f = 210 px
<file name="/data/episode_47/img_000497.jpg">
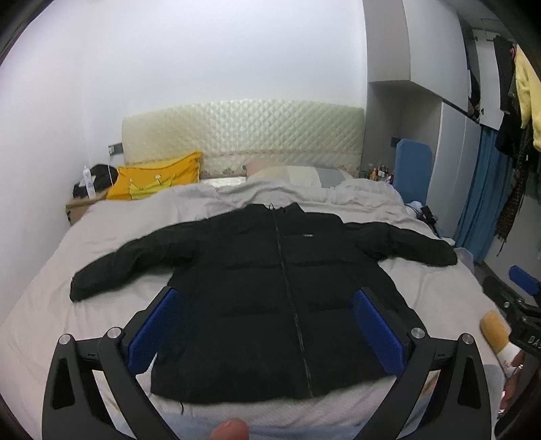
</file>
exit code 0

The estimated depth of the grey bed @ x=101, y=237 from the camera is 26.1 inches.
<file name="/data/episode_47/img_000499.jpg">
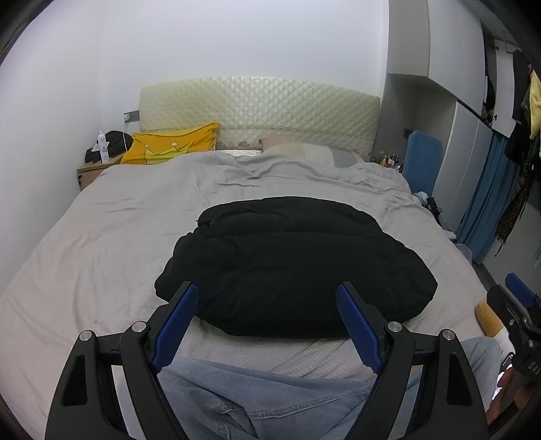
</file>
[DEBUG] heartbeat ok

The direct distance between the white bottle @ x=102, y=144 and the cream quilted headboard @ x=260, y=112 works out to 42.4 inches.
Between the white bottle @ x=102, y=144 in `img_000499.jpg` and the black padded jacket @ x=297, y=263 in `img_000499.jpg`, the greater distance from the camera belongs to the white bottle.
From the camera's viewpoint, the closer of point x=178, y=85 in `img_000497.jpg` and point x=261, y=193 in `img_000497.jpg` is point x=261, y=193 in `img_000497.jpg`.
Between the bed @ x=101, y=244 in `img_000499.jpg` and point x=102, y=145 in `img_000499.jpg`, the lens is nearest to the bed @ x=101, y=244 in `img_000499.jpg`.
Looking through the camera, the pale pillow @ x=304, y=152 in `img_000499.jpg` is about 43.9 inches away.
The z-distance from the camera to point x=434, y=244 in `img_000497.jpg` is 23.4 inches.
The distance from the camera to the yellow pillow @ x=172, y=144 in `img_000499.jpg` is 44.6 inches.
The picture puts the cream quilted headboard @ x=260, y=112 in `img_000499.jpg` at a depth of 48.7 inches.
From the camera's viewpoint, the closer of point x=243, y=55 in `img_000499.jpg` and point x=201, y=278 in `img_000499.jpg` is point x=201, y=278 in `img_000499.jpg`.
